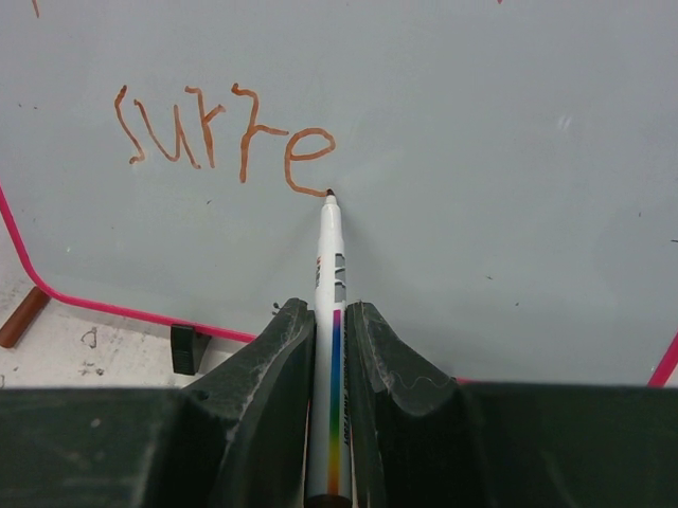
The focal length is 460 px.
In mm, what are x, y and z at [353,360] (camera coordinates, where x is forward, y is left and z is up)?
(104, -3, -24)

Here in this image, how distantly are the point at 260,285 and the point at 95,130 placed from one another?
10.7cm

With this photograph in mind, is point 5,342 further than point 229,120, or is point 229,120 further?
point 5,342

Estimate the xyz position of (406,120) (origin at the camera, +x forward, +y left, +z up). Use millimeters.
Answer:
(177, -26, 52)

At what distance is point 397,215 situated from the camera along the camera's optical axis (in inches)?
7.86

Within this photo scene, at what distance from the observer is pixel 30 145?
22.7 cm

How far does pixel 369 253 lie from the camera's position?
0.702 feet

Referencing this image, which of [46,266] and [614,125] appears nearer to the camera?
[614,125]

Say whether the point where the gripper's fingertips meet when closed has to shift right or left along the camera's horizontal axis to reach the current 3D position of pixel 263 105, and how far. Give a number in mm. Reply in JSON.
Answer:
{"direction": "left", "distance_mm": 28}

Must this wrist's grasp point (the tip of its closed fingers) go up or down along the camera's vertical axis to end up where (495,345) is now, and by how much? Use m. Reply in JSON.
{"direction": "down", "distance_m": 0.027}

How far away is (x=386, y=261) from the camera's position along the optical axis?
0.703 ft

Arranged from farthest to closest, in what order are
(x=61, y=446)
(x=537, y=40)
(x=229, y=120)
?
(x=229, y=120) → (x=537, y=40) → (x=61, y=446)

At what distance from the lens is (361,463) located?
3.02 inches

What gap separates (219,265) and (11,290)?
183mm

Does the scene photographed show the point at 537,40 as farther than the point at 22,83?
No

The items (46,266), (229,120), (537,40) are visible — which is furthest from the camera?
(46,266)

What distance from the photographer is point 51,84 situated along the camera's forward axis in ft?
0.677

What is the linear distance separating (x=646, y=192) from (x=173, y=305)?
236mm

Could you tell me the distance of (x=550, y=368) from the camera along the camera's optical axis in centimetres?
22.4

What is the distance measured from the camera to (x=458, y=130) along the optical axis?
175 millimetres

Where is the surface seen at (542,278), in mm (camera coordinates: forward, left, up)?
(199, -89, -11)

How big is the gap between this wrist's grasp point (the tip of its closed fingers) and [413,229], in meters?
0.070

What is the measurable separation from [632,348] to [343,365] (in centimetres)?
16.0

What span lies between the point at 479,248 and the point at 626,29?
0.305 feet

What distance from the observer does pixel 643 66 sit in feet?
0.491

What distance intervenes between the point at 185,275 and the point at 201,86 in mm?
104

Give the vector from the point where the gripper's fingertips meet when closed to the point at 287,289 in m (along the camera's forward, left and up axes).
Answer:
(0.089, 0.023, 0.000)
